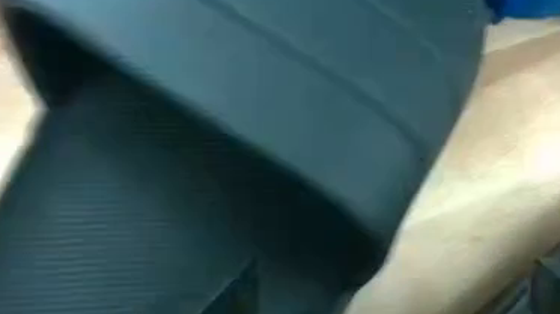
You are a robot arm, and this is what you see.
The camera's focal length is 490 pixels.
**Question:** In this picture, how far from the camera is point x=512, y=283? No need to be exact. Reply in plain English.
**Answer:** Relative to the camera, point x=512, y=283 sits at a depth of 6 inches.

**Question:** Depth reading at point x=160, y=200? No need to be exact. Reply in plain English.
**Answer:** The camera's distance to point x=160, y=200 comes out to 5 inches.

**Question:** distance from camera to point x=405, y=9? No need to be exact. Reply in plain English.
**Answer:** From the lens, point x=405, y=9 is about 5 inches away.

